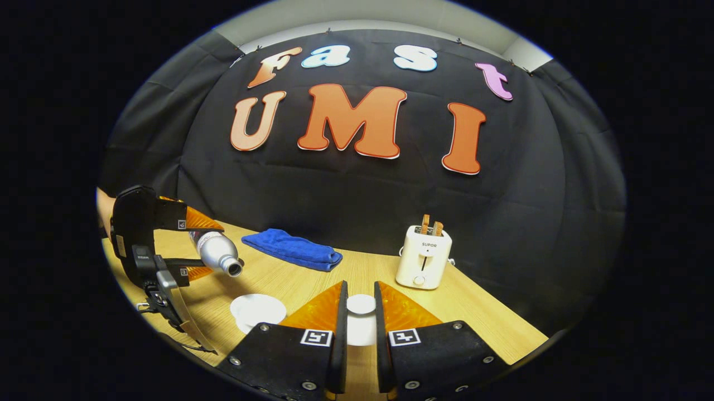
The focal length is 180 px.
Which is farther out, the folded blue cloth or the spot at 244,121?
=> the spot at 244,121
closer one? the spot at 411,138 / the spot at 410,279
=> the spot at 410,279
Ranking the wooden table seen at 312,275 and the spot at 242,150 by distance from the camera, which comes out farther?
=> the spot at 242,150
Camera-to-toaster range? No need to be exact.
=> around 391 mm
